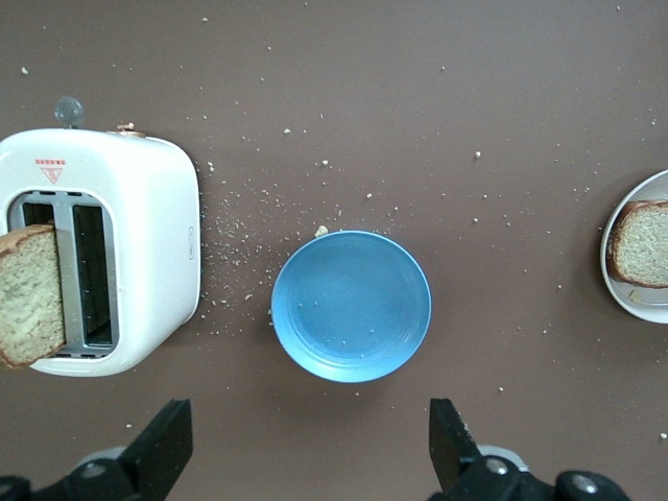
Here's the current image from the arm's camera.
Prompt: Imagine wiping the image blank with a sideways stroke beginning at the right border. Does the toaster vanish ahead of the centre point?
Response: No.

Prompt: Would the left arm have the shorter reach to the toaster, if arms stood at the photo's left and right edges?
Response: Yes.

